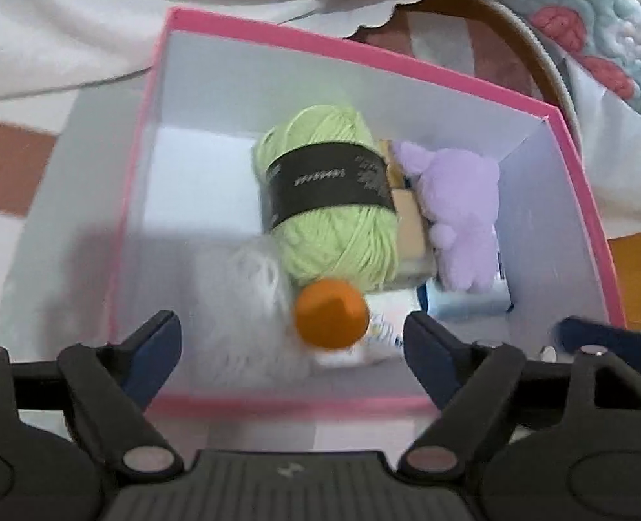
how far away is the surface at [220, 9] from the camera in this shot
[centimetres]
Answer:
roughly 31.7 cm
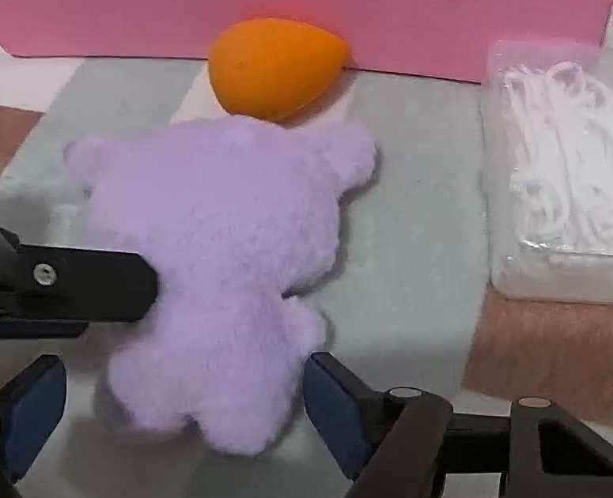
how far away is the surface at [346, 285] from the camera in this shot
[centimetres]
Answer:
roughly 18.7 cm
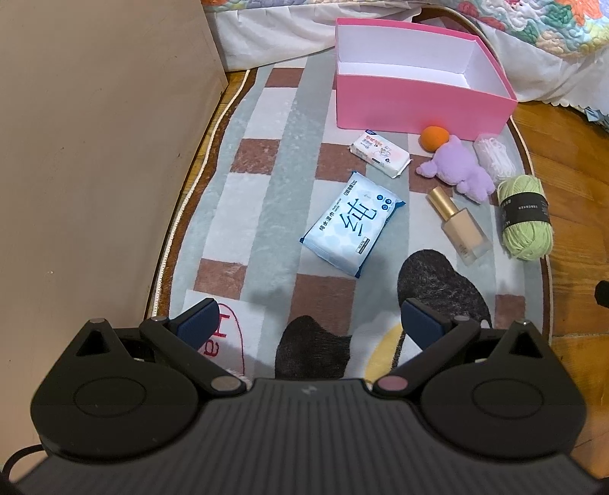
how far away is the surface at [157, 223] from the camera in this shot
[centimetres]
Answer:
roughly 35.2 cm
